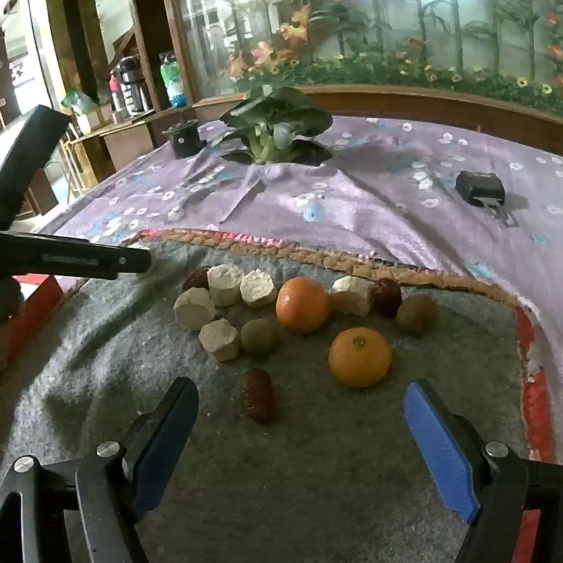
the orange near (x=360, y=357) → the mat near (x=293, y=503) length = 8.0 cm
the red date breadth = 1.7 cm
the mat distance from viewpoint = 13.1 cm
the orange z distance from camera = 15.9 cm
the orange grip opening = 3.4 cm
